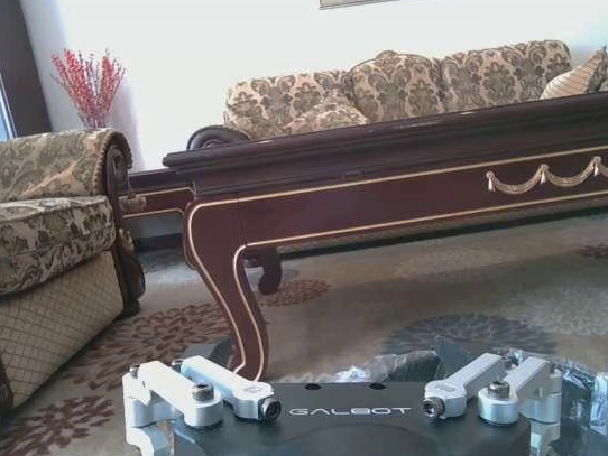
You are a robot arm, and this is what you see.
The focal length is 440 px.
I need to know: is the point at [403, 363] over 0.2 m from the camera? yes
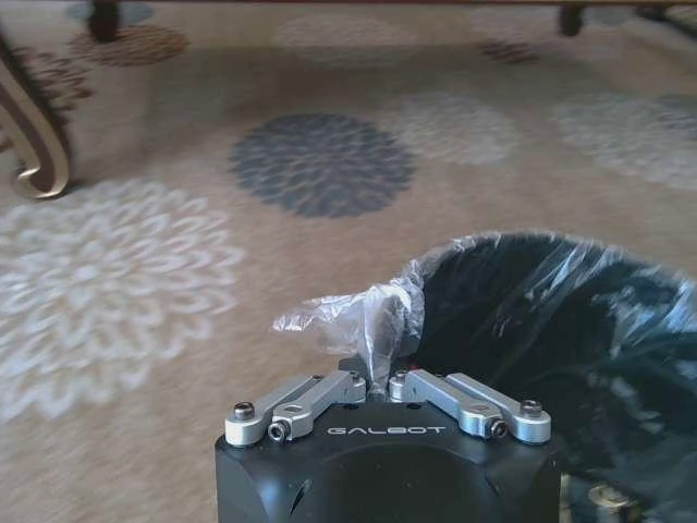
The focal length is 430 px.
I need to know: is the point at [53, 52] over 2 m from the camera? no
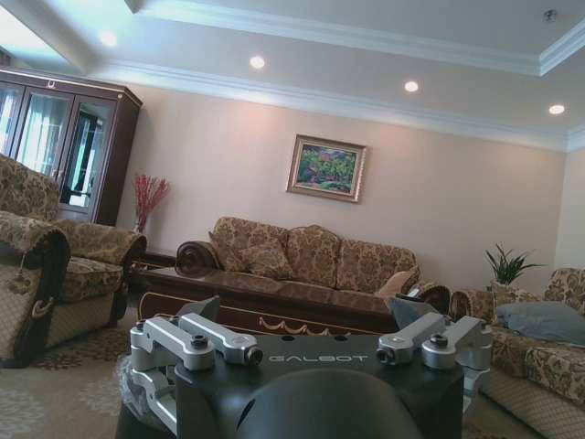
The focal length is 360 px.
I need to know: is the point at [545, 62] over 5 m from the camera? no
